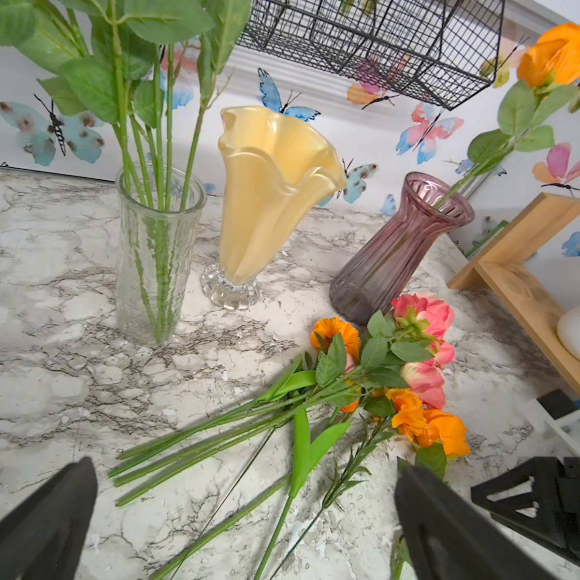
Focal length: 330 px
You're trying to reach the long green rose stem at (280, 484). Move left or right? Right
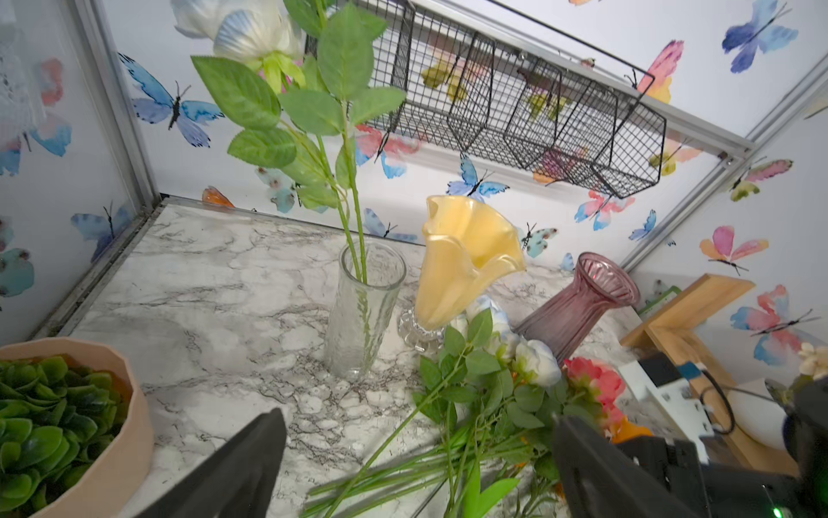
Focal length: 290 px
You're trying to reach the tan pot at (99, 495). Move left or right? Left
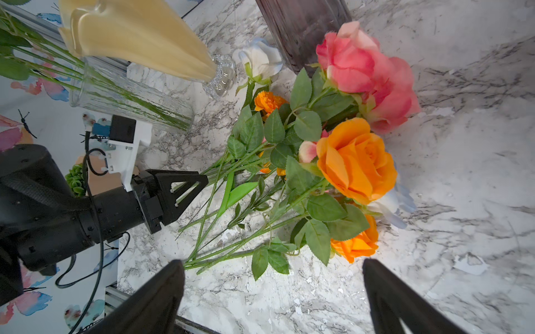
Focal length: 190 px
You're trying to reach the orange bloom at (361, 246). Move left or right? Right
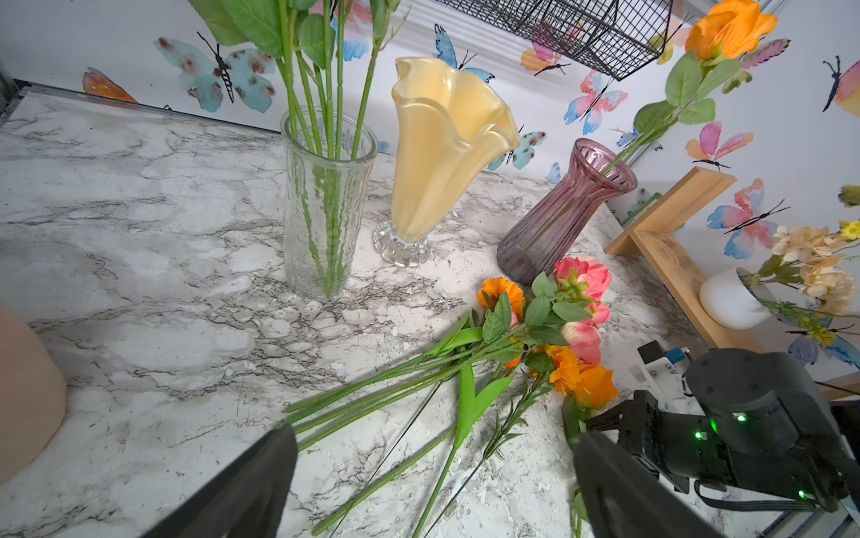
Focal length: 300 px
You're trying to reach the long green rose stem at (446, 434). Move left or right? Right
